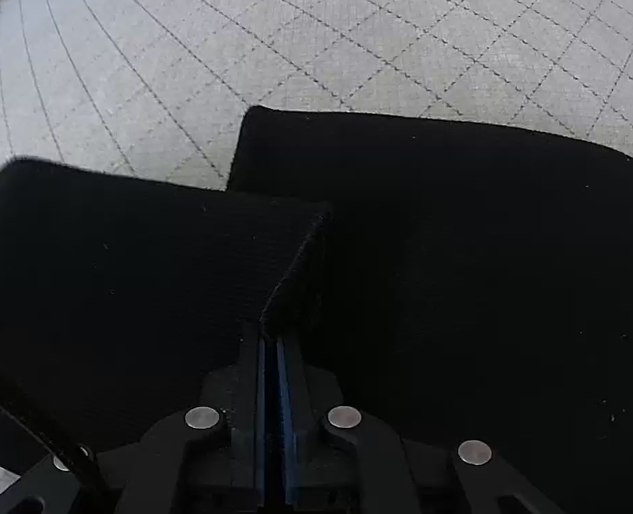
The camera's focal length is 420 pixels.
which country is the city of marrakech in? morocco
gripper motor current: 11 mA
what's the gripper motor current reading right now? 11 mA
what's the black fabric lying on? a pale quilted cover
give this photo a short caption gripper pinching black cloth on pale quilting
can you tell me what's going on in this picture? a gripper with dark jaws is pinching the edge of a black piece of fabric that's lying on a pale quilted surface.
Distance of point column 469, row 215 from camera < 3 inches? No.
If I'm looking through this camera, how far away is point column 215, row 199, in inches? 5.1 inches.
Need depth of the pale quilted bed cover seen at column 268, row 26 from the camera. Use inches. 8.7 inches.
